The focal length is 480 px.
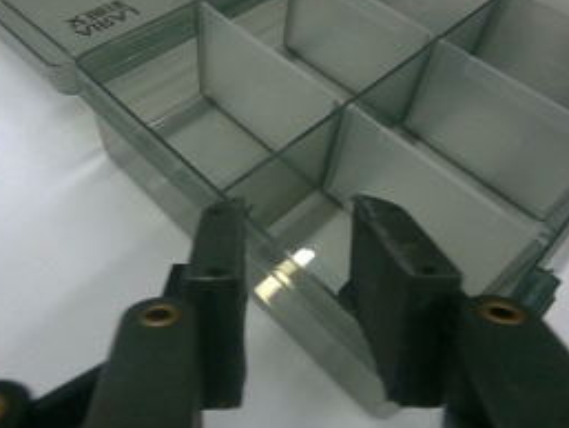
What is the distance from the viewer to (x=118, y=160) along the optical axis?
0.163 m

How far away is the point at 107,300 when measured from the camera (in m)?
0.140

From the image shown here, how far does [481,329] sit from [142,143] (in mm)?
96

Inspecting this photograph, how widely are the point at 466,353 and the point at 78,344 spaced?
0.108 m

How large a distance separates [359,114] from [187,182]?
0.170 feet

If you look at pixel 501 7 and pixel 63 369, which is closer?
pixel 63 369

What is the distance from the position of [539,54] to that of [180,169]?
149mm

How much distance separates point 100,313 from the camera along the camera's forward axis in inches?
5.40

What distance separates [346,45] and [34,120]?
12.3cm

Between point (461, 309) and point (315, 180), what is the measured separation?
0.093m

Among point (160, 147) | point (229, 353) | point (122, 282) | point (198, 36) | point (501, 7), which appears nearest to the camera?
point (229, 353)

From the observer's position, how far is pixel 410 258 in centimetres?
7.6

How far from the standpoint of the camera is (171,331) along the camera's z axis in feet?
0.210

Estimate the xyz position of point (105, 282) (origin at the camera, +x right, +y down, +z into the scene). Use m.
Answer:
(-0.054, 0.021, 0.143)

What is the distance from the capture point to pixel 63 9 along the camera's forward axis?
0.209m

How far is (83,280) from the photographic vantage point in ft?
0.467

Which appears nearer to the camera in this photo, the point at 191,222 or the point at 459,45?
the point at 191,222

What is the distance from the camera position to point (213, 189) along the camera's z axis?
102mm

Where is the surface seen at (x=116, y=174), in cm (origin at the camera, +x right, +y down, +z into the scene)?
(-5.9, -1.4, 16.6)

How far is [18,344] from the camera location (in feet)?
0.425

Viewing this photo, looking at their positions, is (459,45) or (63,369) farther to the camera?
(459,45)

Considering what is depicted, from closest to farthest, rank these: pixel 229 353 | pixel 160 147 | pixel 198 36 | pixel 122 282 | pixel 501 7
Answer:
pixel 229 353 → pixel 160 147 → pixel 122 282 → pixel 198 36 → pixel 501 7

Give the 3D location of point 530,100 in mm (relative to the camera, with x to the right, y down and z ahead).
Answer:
(75, -35, 150)
